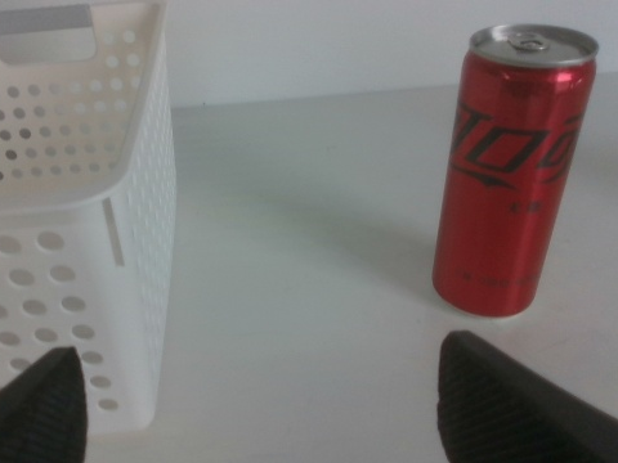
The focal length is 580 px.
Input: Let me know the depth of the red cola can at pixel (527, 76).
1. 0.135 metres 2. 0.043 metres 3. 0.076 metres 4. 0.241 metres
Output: 4.
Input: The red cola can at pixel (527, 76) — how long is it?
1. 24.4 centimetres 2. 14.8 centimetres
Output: 2.
